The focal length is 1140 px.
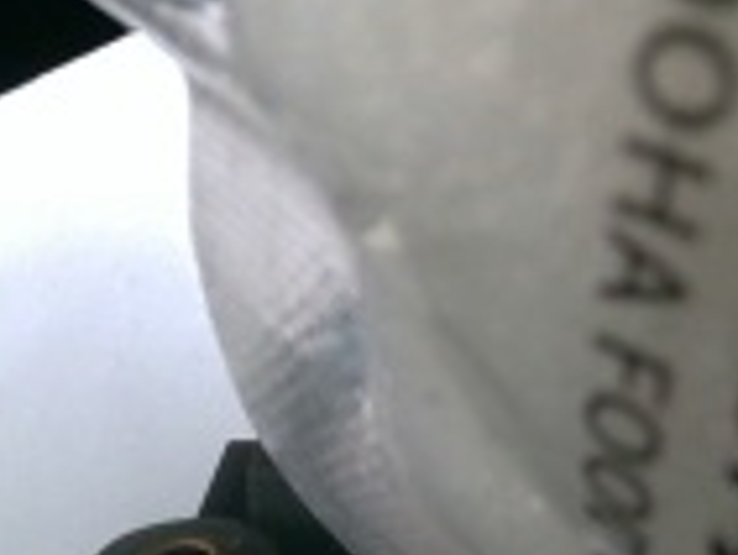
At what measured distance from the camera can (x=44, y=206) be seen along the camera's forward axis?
13.68 inches

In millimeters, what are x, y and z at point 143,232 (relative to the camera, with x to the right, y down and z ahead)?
(-62, -12, 324)

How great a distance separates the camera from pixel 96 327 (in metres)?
0.305

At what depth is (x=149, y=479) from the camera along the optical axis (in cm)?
26.3

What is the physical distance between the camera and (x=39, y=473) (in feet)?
0.906

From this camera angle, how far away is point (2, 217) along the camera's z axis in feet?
1.149

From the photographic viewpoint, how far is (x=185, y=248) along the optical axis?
1.032 feet

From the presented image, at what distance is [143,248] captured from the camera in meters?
0.319

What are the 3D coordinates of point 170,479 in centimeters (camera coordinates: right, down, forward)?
(-4.4, 4.6, 26.1)

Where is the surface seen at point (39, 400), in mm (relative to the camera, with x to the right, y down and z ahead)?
(-82, 31, 293)

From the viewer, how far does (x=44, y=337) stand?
308mm

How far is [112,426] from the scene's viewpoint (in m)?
0.279
